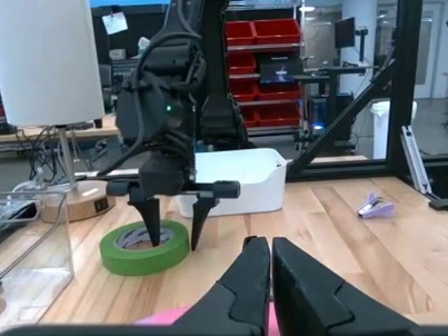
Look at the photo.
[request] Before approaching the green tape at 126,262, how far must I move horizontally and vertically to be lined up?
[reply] 152 mm left, 178 mm down
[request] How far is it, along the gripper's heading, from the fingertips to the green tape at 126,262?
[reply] 297 mm
